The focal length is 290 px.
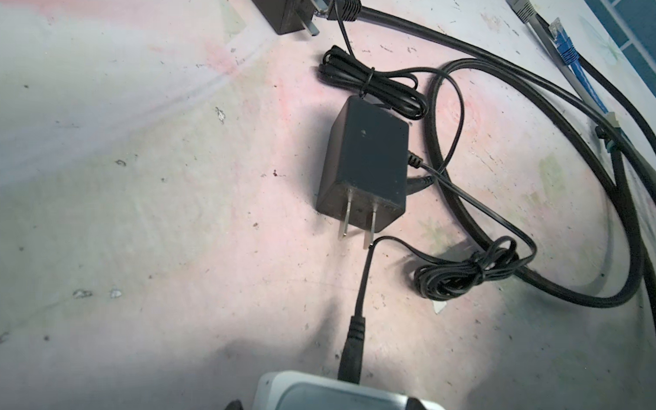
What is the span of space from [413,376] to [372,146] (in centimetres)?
9.8

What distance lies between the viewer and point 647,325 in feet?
0.696

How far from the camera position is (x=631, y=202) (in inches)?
10.37

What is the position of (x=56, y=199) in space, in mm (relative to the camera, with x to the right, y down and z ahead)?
(-96, -2, 102)

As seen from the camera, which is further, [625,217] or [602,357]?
[625,217]

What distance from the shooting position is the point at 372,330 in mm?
124

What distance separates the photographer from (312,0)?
0.174 metres

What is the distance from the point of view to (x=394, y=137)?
0.146 m

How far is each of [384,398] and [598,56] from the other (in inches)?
20.91

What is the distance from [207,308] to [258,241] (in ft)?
0.105

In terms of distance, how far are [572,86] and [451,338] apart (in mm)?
339

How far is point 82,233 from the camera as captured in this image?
0.100 m

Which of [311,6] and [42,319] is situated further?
[311,6]

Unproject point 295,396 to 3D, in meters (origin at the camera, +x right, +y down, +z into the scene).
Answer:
(-0.010, 0.055, 0.083)

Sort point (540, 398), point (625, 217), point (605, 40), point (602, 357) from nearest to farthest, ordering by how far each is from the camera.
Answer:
1. point (540, 398)
2. point (602, 357)
3. point (625, 217)
4. point (605, 40)

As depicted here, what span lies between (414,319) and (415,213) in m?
0.056

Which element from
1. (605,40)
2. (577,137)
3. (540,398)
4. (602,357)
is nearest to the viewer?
(540,398)

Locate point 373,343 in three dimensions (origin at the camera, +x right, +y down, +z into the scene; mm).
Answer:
(20, 57, 122)

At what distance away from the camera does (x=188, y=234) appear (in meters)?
0.113

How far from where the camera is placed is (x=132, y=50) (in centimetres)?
14.1

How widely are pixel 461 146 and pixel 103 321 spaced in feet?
0.722

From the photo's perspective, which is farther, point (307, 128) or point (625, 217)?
point (625, 217)

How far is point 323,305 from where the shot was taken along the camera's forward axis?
0.396 feet
